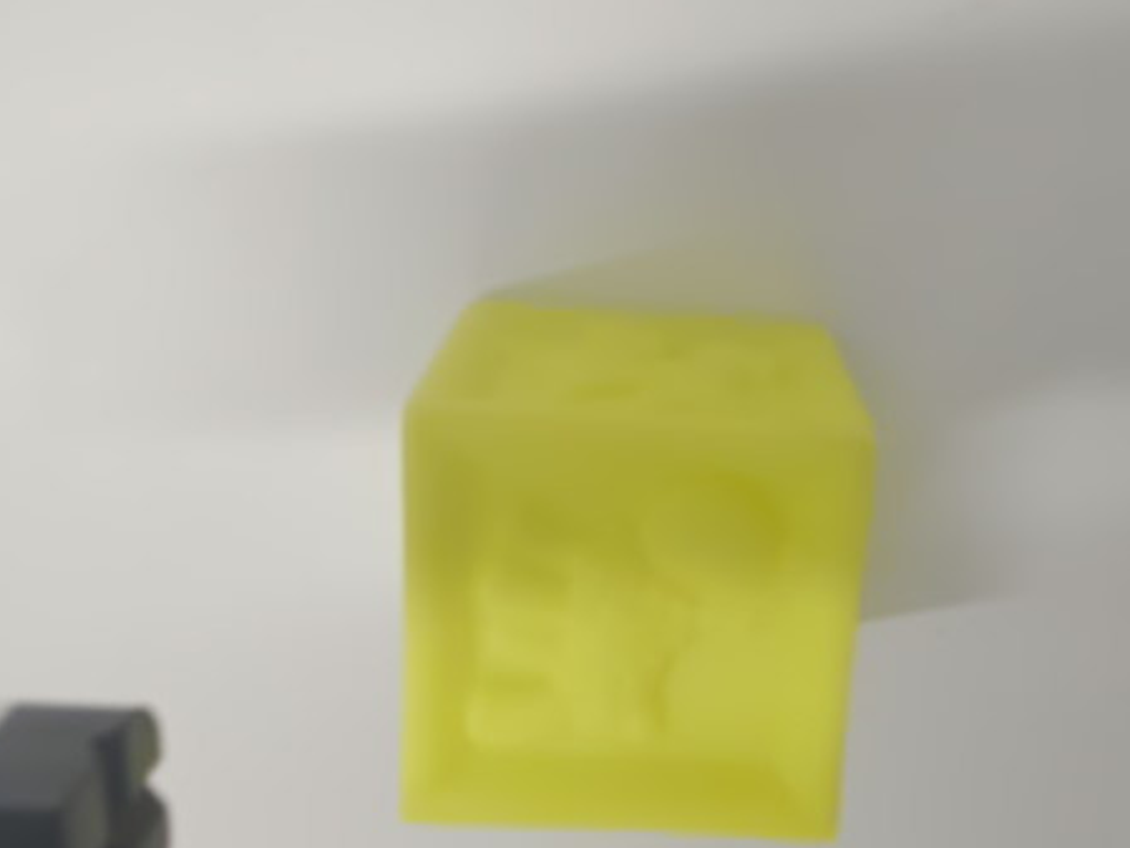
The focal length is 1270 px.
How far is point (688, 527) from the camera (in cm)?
14.9
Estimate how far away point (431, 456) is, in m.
0.14
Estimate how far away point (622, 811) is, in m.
0.16
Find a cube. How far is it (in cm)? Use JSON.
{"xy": [640, 486], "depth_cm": 14.8}
